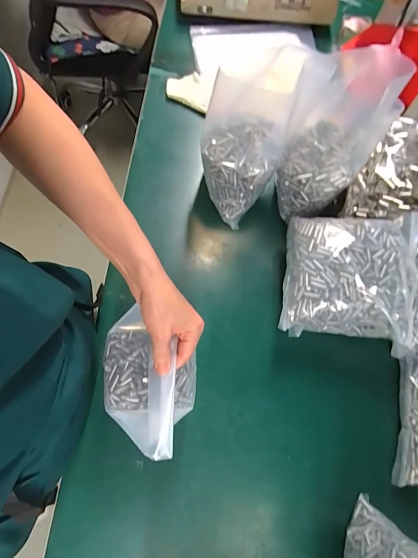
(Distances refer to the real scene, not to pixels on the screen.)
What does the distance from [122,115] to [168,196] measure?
1.14 metres

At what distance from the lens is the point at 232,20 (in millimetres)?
757

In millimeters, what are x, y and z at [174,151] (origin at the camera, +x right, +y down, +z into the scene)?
(-65, -225, 637)

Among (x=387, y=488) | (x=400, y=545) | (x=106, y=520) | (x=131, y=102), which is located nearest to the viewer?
(x=400, y=545)

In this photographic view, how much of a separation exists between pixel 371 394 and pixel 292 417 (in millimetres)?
126

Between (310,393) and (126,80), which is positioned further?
(126,80)

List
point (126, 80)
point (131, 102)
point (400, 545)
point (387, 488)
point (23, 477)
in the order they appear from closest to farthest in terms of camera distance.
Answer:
1. point (23, 477)
2. point (400, 545)
3. point (387, 488)
4. point (126, 80)
5. point (131, 102)

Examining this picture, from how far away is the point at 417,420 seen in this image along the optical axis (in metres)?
0.46

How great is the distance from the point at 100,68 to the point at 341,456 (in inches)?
50.81

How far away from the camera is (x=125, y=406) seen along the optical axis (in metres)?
0.36

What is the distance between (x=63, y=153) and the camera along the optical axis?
0.995 feet

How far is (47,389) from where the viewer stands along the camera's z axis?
10.64 inches

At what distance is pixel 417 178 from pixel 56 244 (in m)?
0.51

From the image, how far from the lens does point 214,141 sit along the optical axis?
20.90 inches

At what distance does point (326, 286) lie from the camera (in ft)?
1.49

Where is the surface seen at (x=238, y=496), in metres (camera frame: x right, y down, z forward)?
(0.039, 0.294, 0.430)

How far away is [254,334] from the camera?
20.32 inches

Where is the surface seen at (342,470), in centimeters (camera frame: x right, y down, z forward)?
(18.5, 27.0, 45.7)

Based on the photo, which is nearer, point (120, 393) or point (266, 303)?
point (120, 393)

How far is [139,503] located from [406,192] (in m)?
0.56

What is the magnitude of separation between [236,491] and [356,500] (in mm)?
163

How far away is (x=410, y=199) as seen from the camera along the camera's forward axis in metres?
0.50

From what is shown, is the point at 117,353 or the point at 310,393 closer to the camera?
the point at 117,353
